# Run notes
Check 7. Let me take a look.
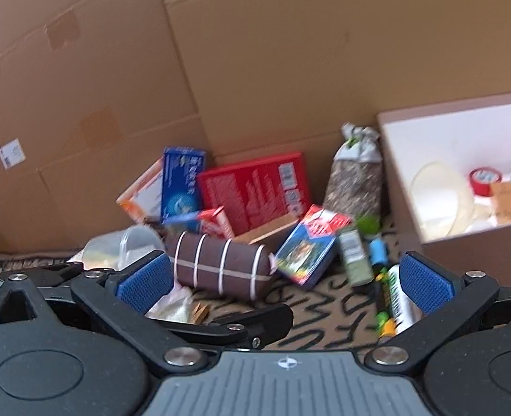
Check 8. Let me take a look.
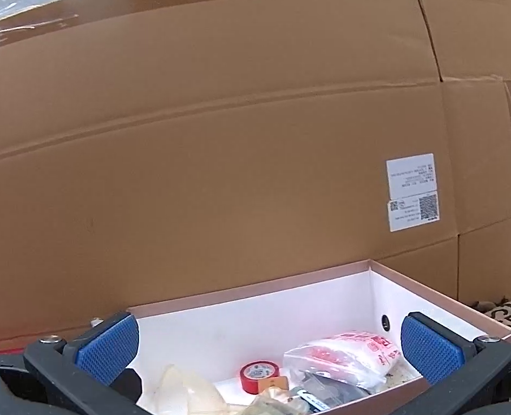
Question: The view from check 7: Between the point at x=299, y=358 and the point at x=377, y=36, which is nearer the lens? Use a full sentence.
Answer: Between the point at x=377, y=36 and the point at x=299, y=358, the lens is nearest to the point at x=299, y=358.

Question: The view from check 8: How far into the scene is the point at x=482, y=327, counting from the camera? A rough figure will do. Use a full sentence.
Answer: Relative to the camera, the point at x=482, y=327 sits at a depth of 28 cm.

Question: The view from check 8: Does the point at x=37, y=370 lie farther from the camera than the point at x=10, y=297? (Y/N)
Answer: N

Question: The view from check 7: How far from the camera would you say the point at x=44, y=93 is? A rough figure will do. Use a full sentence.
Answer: The point at x=44, y=93 lies at roughly 48 cm from the camera.

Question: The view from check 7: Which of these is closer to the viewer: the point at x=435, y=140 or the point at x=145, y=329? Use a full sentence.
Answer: Looking at the point at x=435, y=140 and the point at x=145, y=329, what sits nearer the lens is the point at x=145, y=329.

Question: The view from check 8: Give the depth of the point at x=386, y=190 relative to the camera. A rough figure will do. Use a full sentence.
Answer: The point at x=386, y=190 is at a depth of 49 cm.

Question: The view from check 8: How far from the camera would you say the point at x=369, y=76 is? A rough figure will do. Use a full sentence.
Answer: The estimated depth of the point at x=369, y=76 from the camera is 47 cm.

